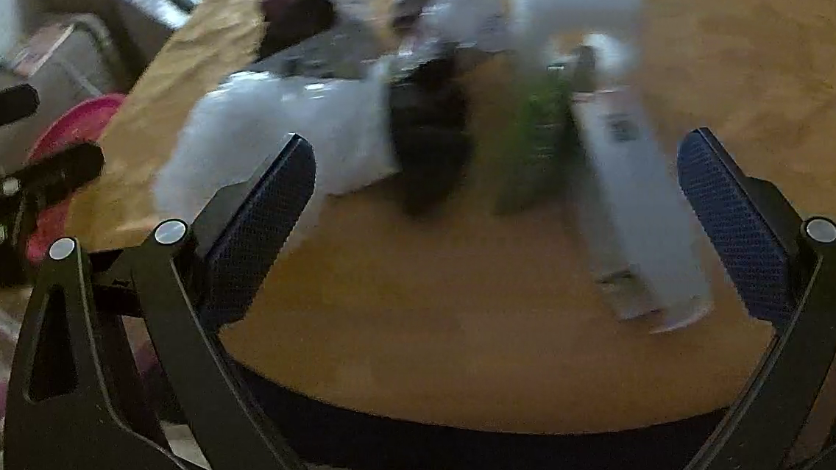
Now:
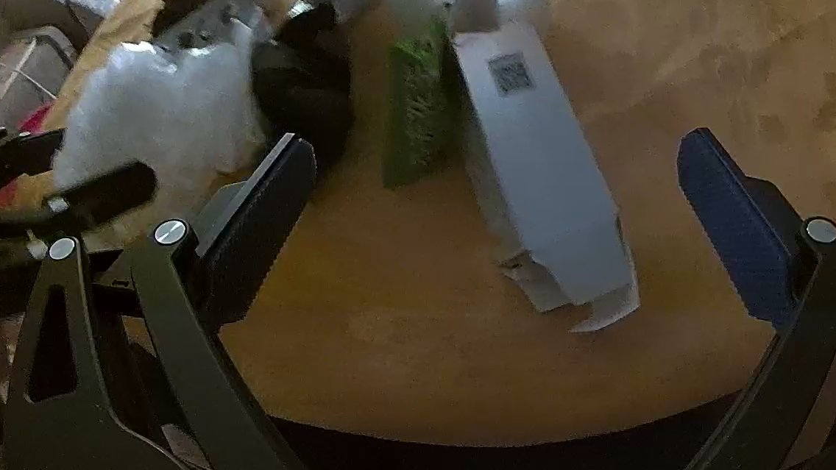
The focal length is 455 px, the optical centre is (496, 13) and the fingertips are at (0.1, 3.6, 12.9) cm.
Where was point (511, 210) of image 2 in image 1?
[619, 238]
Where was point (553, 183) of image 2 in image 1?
[655, 213]
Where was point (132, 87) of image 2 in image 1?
[256, 116]
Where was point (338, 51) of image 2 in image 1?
[463, 95]
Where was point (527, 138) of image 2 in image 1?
[633, 181]
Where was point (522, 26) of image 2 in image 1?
[627, 90]
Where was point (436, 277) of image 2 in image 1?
[538, 290]
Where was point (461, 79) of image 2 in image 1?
[577, 130]
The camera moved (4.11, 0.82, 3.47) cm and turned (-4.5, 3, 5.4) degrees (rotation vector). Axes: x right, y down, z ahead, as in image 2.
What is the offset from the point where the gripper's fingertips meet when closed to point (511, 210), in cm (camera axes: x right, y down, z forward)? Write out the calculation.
Match in image 1: (619, 238)
Lens distortion: too large to triangulate
Estimated depth ≈ 12.4 cm
Right of the camera ≈ 0.4 cm
Down from the camera ≈ 5.8 cm
From the fingertips = (right, down, depth) - fingertips = (0.4, 5.8, 12.4) - (0.1, 3.6, 12.9) = (0.3, 2.2, -0.5) cm
Is that point where the fingertips would close? no
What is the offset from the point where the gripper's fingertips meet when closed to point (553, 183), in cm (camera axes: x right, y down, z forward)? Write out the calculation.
Match in image 1: (655, 213)
Lens distortion: too large to triangulate
Estimated depth ≈ 12.7 cm
Right of the camera ≈ 1.7 cm
Down from the camera ≈ 5.0 cm
From the fingertips = (right, down, depth) - fingertips = (1.7, 5.0, 12.7) - (0.1, 3.6, 12.9) = (1.6, 1.4, -0.2) cm
Is that point where the fingertips would close? maybe
